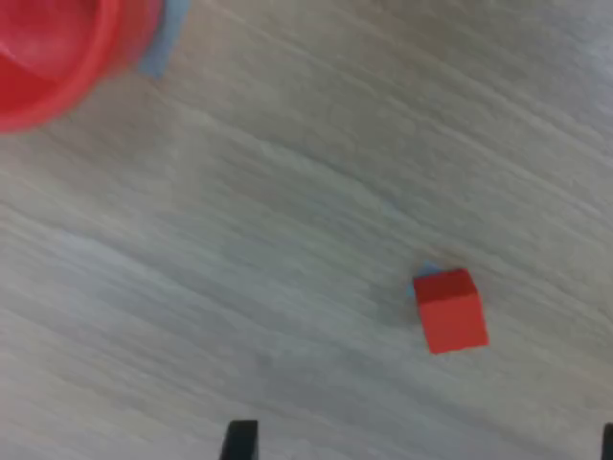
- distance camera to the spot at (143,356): 0.293 m.
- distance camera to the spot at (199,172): 0.258 m.
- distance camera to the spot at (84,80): 0.175 m.
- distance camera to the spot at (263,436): 0.306 m.
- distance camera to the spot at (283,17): 0.234 m.
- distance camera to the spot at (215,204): 0.263 m.
